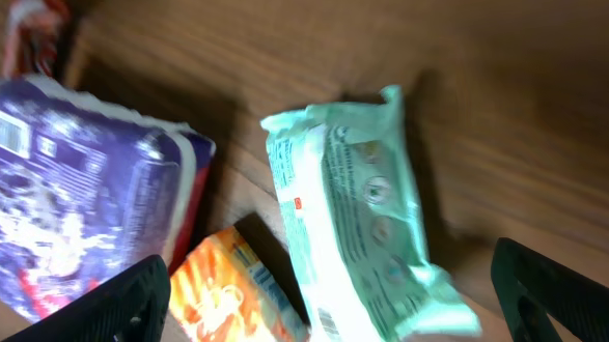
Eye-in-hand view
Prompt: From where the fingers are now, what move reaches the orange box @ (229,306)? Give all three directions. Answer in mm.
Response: left by 45, down by 67 and forward by 48

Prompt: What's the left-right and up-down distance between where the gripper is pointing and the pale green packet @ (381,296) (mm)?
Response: right by 25 and down by 38

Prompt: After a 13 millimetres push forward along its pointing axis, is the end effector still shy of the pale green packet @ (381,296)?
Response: yes

